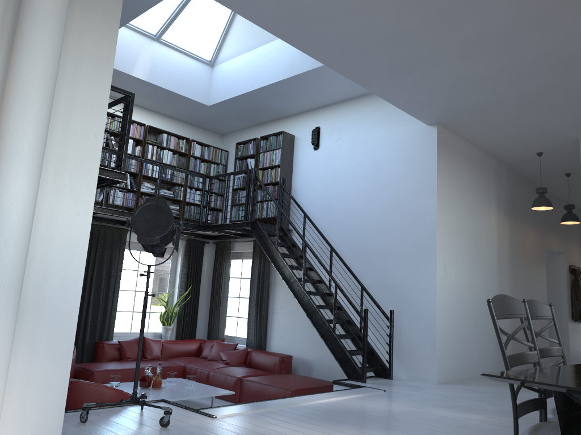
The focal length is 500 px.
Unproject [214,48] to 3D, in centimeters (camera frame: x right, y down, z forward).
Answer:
(-126, -247, 834)

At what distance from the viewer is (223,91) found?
8.26 metres

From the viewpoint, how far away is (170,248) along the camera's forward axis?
355 inches

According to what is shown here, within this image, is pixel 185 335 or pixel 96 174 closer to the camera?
pixel 96 174

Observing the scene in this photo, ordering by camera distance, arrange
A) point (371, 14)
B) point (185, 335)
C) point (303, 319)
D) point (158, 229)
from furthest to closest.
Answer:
point (185, 335), point (303, 319), point (371, 14), point (158, 229)

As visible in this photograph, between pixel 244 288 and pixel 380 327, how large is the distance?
2981mm

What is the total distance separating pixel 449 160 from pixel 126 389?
199 inches

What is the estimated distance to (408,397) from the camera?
4973mm

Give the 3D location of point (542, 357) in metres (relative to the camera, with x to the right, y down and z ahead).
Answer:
(1.25, 0.80, 2.50)

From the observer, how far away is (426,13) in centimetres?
423

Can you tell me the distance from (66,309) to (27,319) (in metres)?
0.22

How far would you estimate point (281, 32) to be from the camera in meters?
4.67

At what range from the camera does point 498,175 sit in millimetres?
8115

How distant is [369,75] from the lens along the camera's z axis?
543 centimetres

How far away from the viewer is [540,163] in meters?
7.66

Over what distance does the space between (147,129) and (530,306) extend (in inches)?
279

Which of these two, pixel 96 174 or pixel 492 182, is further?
pixel 492 182

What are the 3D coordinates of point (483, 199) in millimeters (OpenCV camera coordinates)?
(2901, 26, 7572)

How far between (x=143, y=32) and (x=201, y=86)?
125 cm

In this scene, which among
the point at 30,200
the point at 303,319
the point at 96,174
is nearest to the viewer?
the point at 30,200

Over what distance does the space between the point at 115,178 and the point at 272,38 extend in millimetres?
3799

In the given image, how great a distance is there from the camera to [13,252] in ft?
8.25

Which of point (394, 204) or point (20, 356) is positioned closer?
point (20, 356)
